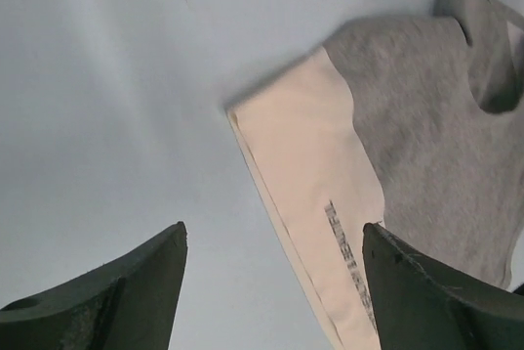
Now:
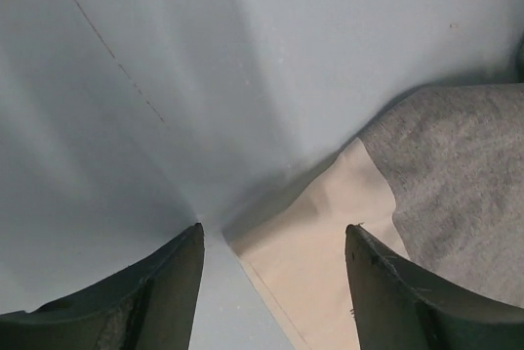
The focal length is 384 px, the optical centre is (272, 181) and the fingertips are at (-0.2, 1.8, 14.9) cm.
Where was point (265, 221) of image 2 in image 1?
[254, 98]
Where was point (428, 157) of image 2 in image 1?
[375, 67]
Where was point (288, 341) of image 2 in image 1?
[273, 228]
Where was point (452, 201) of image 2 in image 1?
[399, 116]
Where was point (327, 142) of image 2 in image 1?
[298, 42]
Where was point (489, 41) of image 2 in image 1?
out of view
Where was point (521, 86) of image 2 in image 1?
[434, 18]
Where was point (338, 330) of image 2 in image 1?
[316, 228]
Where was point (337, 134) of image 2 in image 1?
[303, 41]
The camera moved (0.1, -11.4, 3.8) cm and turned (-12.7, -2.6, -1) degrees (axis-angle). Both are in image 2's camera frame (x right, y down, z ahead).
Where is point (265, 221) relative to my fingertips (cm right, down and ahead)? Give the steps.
Same point in image 1: (254, 98)
Lens distortion: small
Without the rotation = (254, 98) rotated by (12.7, 2.6, 1) degrees = (273, 3)
Parallax in y = 3 − 221 = -218 px
Pixels from centre = 3 − 181 = -178 px
Depth = (focal length × move down − pixels from centre × move ahead) / parallax = (384 × (-11.4) − (-178) × 3.8) / (-218) = (-4377.6 − (-676.4)) / (-218) = -3701.2 / (-218) = 17.0 cm
Right of the camera = (x − centre x) × depth / focal length = (265 − 272) × 17.0 / 384 = -0.3 cm
Down from the camera = (y − centre y) × depth / focal length = (221 − 181) × 17.0 / 384 = 1.8 cm
Offset = (right, down, depth) − fingertips = (-0.3, 1.8, 17.0) − (-0.2, 1.8, 14.9) = (-0.1, 0.0, 2.1) cm
Is that point where the fingertips would close? maybe
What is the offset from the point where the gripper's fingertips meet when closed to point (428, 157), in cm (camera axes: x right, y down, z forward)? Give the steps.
Same point in image 1: (375, 67)
Lens distortion: small
Without the rotation = (375, 67) rotated by (12.7, 2.6, 1) degrees = (408, -34)
Parallax in y = -34 − 157 = -191 px
Pixels from centre = -34 − 181 = -215 px
Depth = (focal length × move down − pixels from centre × move ahead) / parallax = (384 × (-11.4) − (-215) × 3.8) / (-191) = (-4377.6 − (-817)) / (-191) = -3560.6 / (-191) = 18.6 cm
Right of the camera = (x − centre x) × depth / focal length = (428 − 272) × 18.6 / 384 = 7.6 cm
Down from the camera = (y − centre y) × depth / focal length = (157 − 181) × 18.6 / 384 = -1.2 cm
Offset = (right, down, depth) − fingertips = (7.6, -1.2, 18.6) − (-0.2, 1.8, 14.9) = (7.8, -3.0, 3.7) cm
Is that point where the fingertips would close? no
